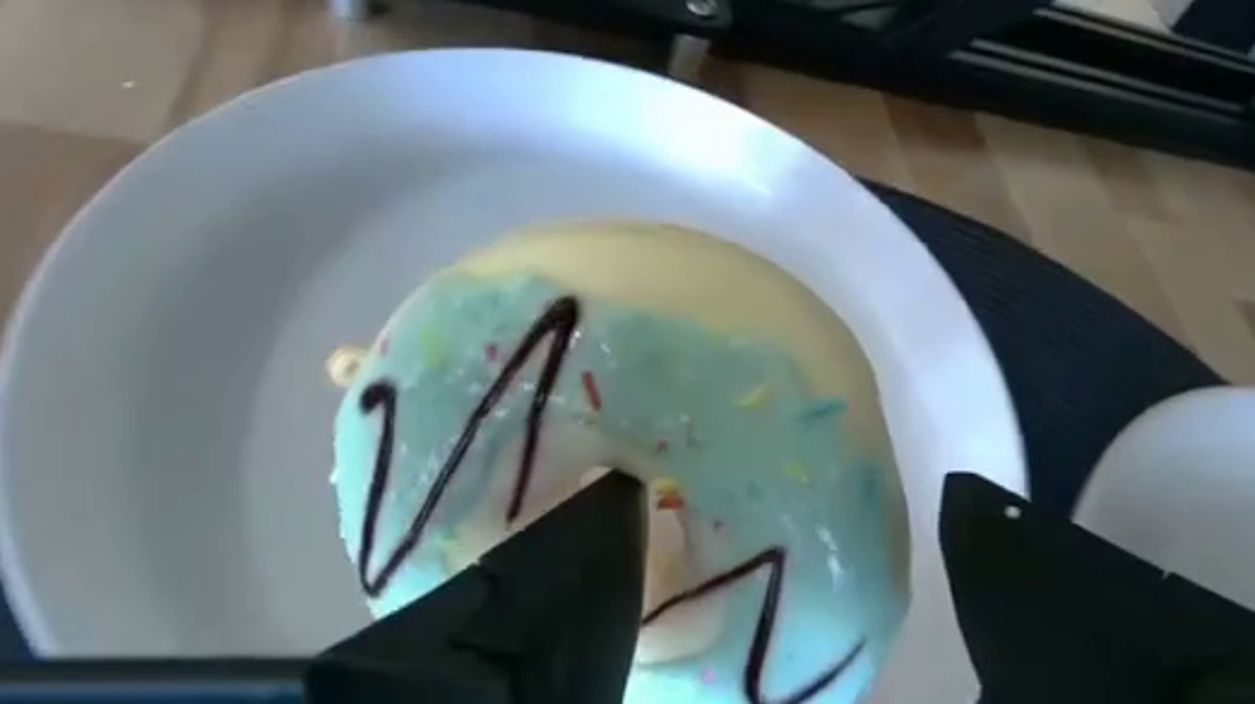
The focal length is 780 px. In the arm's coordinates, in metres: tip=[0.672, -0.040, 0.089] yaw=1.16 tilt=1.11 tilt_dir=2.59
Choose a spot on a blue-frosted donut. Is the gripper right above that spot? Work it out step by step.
Blue-frosted donut: at (607, 455)
Spot straight below the gripper: (813, 511)
Gap right in the picture ~ -0.029 m
Gap up in the picture ~ 0.002 m
Picture right, in the arm's axes = (cos(yaw), sin(yaw)) = (cos(1.16), sin(1.16)) = (0.399, 0.917)
Picture up, in the arm's axes = (-sin(yaw), cos(yaw)) = (-0.917, 0.399)
Move = gap right * picture right + gap up * picture up = -0.029 * (0.399, 0.917) + 0.002 * (-0.917, 0.399) = (-0.013, -0.026) m
New position = tip + move = (0.672, -0.040) + (-0.013, -0.026) = (0.659, -0.066) m
Distance to move = sqrt((-0.013)**2 + (-0.026)**2) = 0.029 m
Lined up (within 0.02 m)? 0.029 >= 0.02, so no
